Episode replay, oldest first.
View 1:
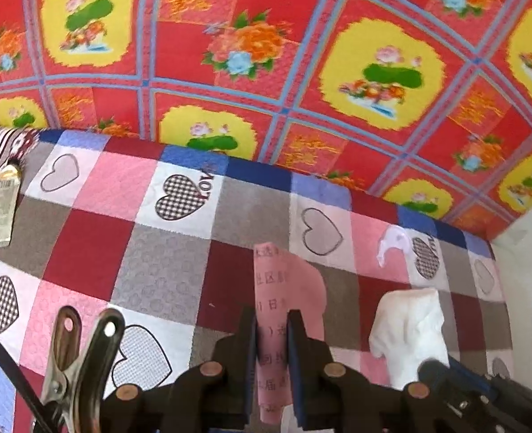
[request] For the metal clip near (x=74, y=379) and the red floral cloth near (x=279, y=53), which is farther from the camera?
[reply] the red floral cloth
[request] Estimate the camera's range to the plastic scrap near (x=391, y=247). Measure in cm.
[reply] 30 centimetres
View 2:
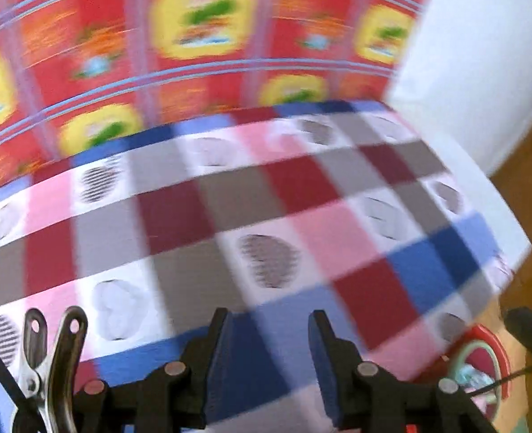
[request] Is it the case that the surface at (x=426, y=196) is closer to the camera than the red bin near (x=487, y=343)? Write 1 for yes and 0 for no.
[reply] 1
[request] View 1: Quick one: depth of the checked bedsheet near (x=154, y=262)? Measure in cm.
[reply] 22 centimetres
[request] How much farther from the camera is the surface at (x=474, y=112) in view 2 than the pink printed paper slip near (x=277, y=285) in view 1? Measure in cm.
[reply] 56 centimetres
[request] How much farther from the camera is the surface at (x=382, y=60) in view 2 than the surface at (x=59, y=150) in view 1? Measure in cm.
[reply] 15 centimetres
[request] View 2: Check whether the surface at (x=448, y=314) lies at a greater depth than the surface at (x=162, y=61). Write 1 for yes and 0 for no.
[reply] 0
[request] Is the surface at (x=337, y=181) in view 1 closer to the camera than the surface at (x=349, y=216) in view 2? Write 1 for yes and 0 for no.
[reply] 0
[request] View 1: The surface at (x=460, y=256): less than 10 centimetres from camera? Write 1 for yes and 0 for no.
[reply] 0
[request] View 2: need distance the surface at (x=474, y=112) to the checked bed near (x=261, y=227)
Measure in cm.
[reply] 89 centimetres
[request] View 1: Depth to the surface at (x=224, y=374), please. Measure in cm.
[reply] 7 centimetres
